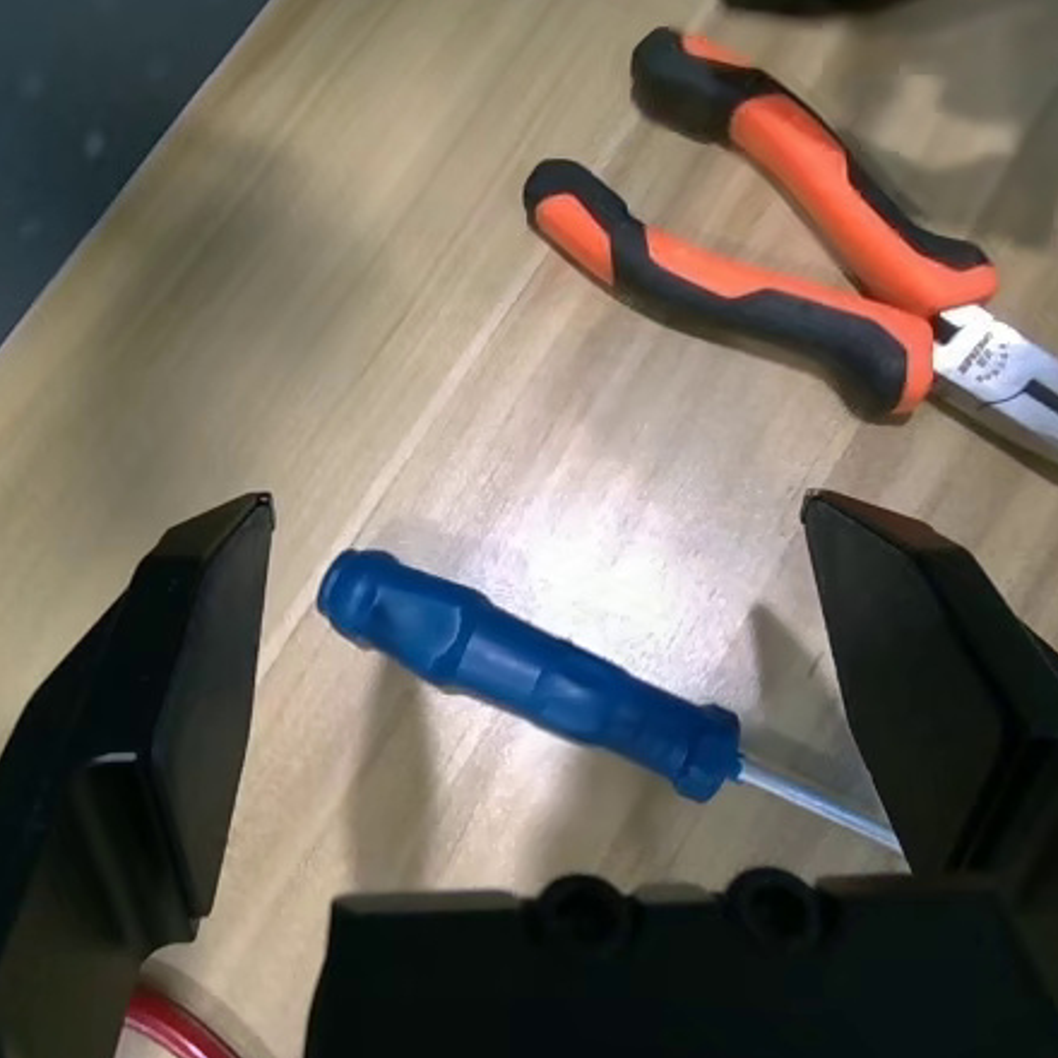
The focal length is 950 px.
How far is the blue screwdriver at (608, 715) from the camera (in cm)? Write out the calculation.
Physical size ≈ 1.6 cm
Edges: (594, 746), (629, 672)
Size in the image = √((629 - 594)² + (746 - 672)²) = 82 px
Distance from the camera = focal length × physical size / size in the image = 950 × 1.6 / 82 = 18.5 cm
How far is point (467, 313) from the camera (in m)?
0.215
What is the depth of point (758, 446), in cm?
19.8
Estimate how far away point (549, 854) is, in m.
0.187
